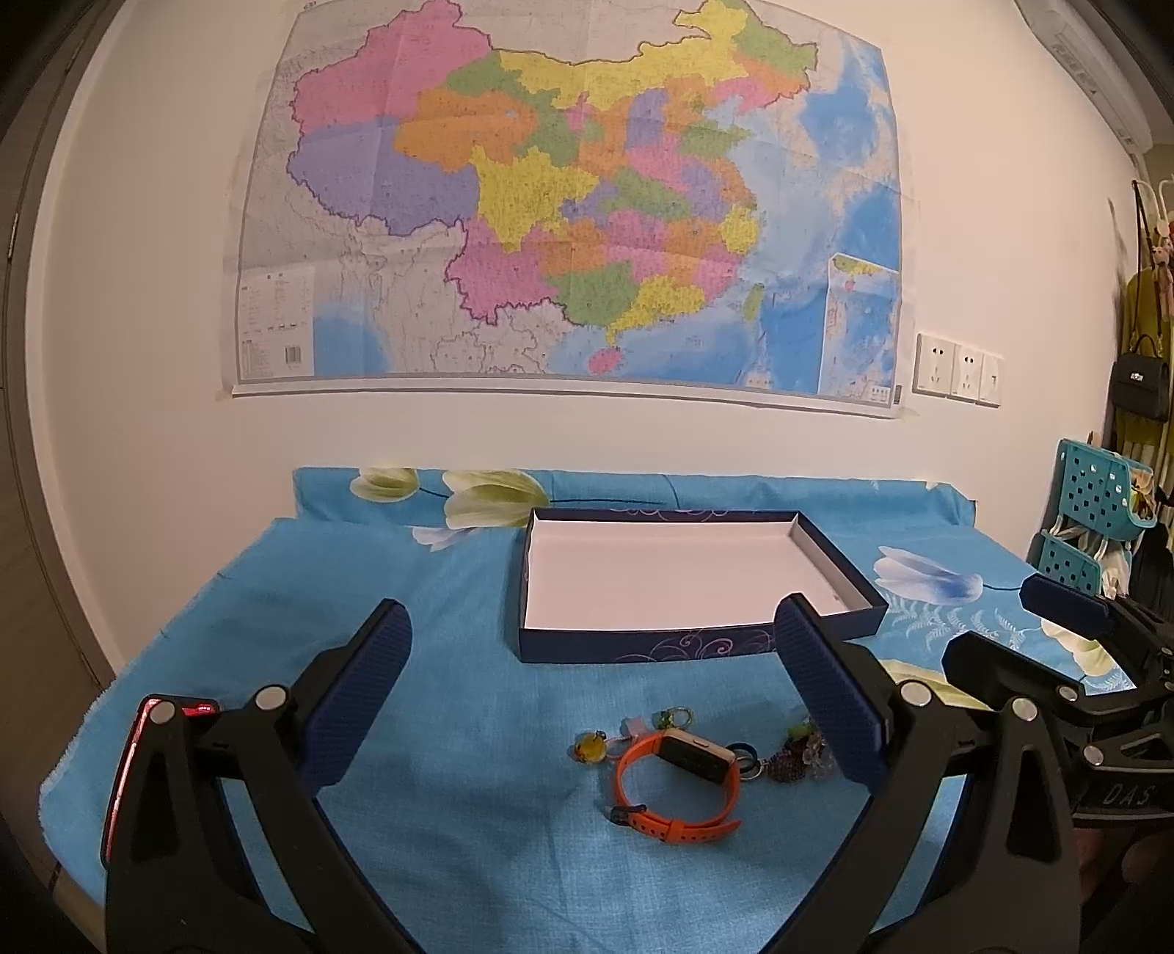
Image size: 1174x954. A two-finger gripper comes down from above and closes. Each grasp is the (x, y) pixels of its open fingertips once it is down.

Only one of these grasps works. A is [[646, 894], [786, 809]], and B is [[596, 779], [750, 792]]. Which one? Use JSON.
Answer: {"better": "B", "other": "slips"}

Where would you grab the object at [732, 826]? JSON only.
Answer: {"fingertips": [[597, 763], [752, 809]]}

